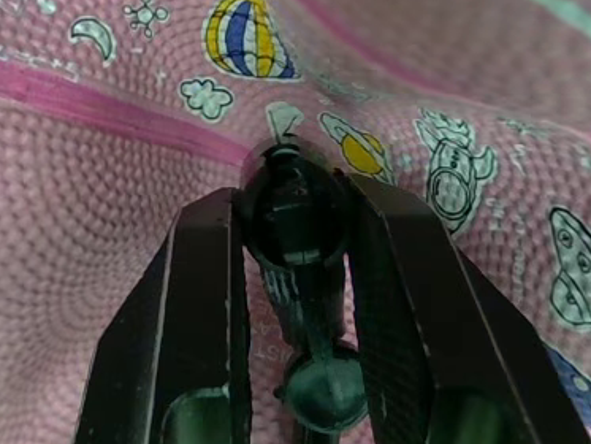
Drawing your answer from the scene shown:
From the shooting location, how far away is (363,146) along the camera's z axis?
10.9 centimetres

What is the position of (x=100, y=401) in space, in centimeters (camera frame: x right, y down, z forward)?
(-1.9, 1.8, 6.1)

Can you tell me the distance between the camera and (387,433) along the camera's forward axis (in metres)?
0.08

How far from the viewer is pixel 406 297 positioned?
0.230ft

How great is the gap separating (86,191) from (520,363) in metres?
0.06

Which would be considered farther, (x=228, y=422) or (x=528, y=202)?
(x=528, y=202)

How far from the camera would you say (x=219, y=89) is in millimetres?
102

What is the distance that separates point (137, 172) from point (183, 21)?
0.03 metres

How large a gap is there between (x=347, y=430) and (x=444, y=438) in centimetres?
4.2

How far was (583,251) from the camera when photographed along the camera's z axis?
8.3 cm

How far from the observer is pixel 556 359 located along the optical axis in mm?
92

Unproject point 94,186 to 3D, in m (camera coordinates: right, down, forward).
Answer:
(-0.030, -0.005, 0.090)

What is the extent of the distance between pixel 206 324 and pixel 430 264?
2.7 cm

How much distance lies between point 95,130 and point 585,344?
74mm

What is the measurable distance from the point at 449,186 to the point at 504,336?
38 mm

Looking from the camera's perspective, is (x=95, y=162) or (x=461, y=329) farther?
(x=95, y=162)

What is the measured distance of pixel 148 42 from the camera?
9.2 cm

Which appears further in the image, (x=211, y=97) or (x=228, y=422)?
(x=211, y=97)

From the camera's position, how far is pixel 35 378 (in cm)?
9.5

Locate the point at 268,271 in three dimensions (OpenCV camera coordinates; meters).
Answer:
(-0.004, 0.008, 0.097)

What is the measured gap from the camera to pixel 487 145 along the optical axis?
9.2 cm
